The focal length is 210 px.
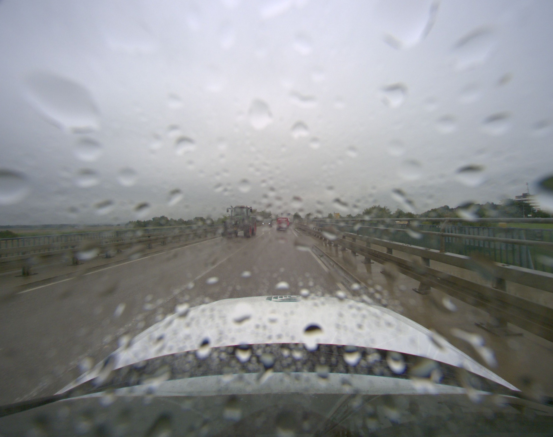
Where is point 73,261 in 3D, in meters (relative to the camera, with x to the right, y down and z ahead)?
(-7.14, 1.50, 7.15)

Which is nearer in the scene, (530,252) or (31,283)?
(530,252)

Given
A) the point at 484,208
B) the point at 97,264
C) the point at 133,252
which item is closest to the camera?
the point at 97,264

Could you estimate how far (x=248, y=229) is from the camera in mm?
18745

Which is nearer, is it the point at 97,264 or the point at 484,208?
the point at 97,264

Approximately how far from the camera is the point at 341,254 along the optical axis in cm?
804

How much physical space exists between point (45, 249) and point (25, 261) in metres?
1.74

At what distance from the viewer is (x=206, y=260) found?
7.48 metres

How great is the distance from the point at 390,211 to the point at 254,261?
7230 cm

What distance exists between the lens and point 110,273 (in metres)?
6.01

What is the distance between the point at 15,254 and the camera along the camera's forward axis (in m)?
6.17

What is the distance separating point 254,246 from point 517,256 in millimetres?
9747

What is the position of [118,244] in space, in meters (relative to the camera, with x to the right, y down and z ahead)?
(-6.80, 1.12, 8.72)

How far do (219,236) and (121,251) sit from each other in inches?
393

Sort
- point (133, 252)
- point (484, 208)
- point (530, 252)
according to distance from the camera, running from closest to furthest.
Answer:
point (530, 252) → point (133, 252) → point (484, 208)

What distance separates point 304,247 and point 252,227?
968 centimetres

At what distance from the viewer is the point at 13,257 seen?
209 inches

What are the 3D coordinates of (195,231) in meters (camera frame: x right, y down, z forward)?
(-6.63, 1.12, 16.23)

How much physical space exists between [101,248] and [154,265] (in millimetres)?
2782

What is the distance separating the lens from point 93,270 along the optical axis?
255 inches

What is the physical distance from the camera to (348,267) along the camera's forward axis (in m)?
6.05

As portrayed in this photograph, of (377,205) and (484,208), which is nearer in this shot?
(484,208)

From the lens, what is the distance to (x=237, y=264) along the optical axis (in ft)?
22.7
